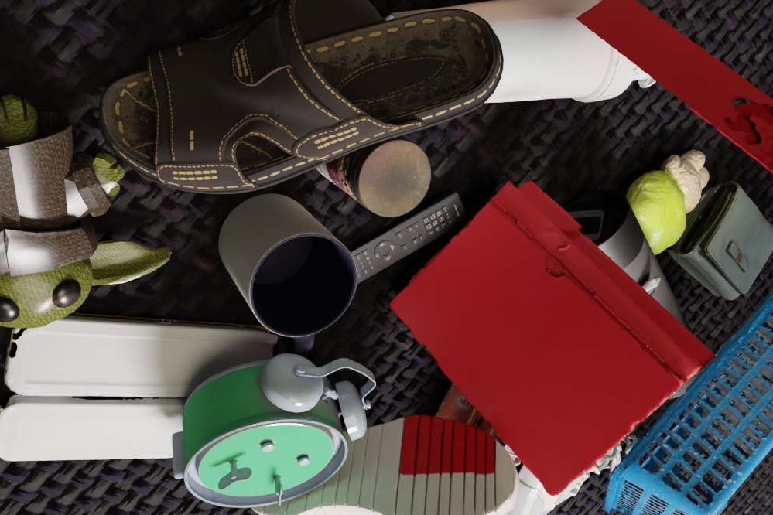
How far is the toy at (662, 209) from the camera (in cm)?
72.4
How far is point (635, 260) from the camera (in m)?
0.680
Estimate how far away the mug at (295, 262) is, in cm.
53.8
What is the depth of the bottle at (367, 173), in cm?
52.7
